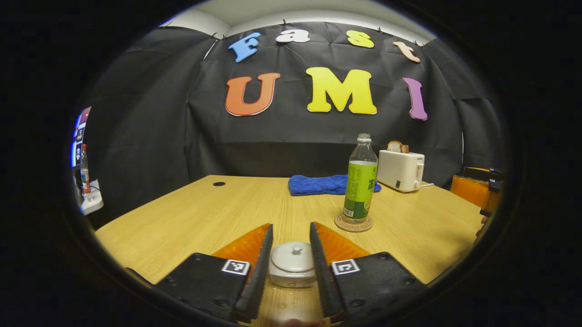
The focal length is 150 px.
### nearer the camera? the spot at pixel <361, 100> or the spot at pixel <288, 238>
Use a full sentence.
Comparing how far the spot at pixel <361, 100> and the spot at pixel <288, 238> are from the camera, the nearer is the spot at pixel <288, 238>.

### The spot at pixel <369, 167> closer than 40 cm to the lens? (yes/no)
yes

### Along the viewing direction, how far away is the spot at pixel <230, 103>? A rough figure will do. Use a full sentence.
The image puts the spot at pixel <230, 103> at a depth of 70 cm.

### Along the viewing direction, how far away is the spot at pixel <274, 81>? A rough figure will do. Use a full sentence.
The distance from the camera to the spot at pixel <274, 81> is 66 cm.

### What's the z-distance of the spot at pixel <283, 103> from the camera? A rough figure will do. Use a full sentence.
As far as I can tell, the spot at pixel <283, 103> is 66 cm from the camera.

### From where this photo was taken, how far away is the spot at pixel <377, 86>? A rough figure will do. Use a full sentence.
The spot at pixel <377, 86> is at a depth of 57 cm.

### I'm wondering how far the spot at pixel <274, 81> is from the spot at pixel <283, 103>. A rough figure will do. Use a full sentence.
The actual distance between the spot at pixel <283, 103> and the spot at pixel <274, 81> is close to 17 cm.

